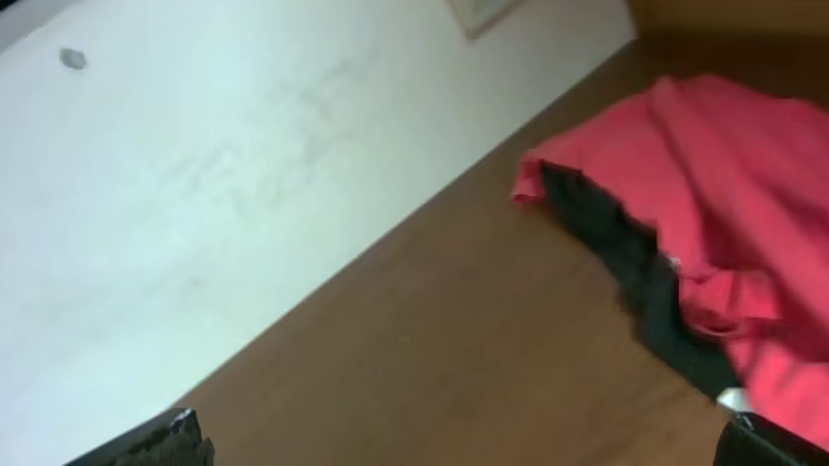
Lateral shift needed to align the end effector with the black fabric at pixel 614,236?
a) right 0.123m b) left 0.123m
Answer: a) right 0.123m
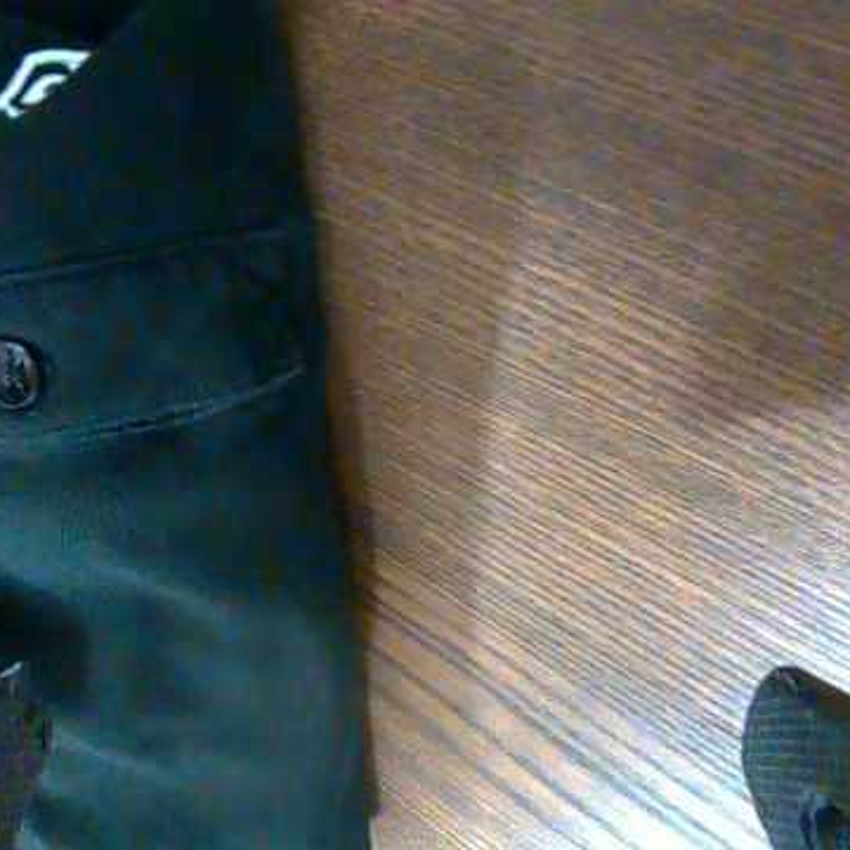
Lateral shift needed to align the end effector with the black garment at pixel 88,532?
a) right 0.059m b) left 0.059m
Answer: b) left 0.059m
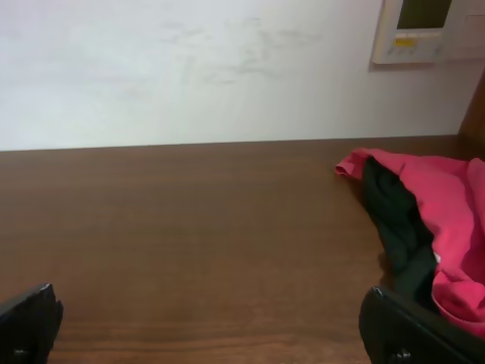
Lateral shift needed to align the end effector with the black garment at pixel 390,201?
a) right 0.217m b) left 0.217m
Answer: a) right 0.217m
